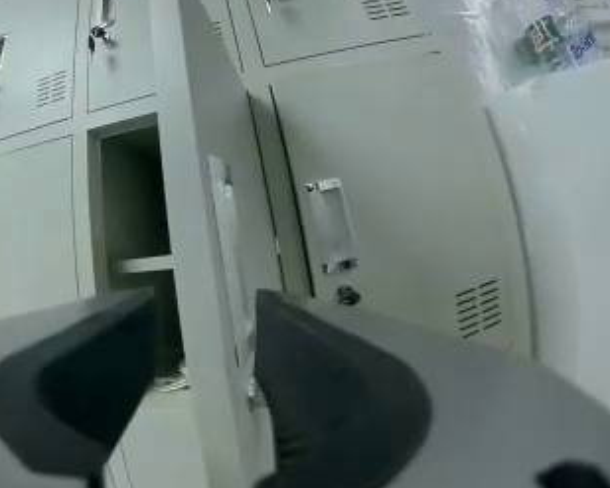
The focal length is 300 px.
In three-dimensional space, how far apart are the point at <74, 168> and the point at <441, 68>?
My estimate is 22.4 inches.

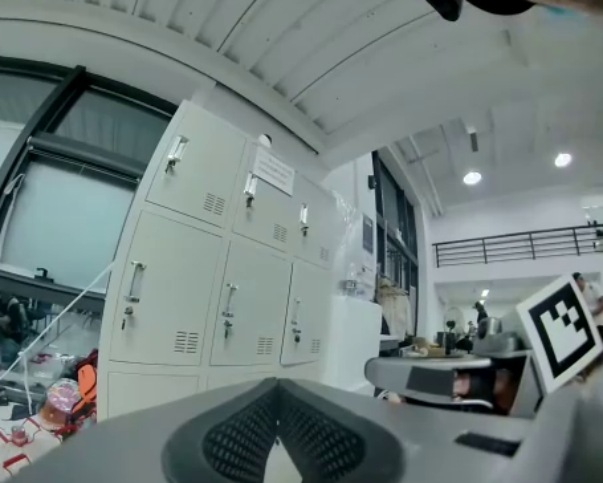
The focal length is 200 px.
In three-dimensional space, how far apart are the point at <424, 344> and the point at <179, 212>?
My estimate is 180.5 inches.

